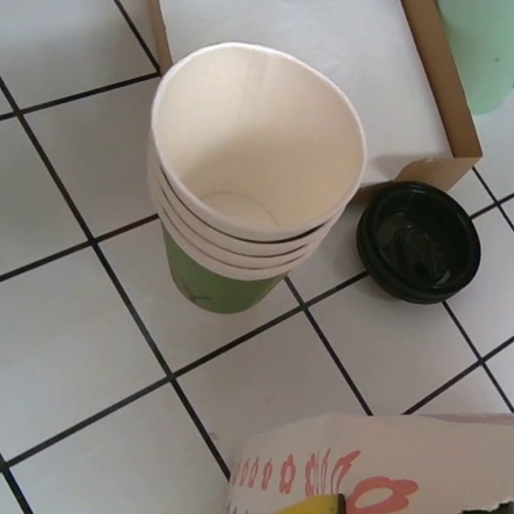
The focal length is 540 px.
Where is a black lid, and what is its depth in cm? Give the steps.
Location: (417, 240)
Edge pixels: (374, 199), (461, 287)
Apparent span = sqrt((461 - 374)**2 + (287 - 199)**2) = 124 px
Physical span ~ 8.6 cm
Depth = focal length * physical span / apparent span = 540 * 8.6 / 124 = 37.5 cm
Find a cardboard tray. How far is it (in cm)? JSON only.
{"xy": [441, 172], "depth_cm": 39.1}
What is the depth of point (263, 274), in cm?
25.5
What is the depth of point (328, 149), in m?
0.250
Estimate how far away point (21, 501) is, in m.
0.287
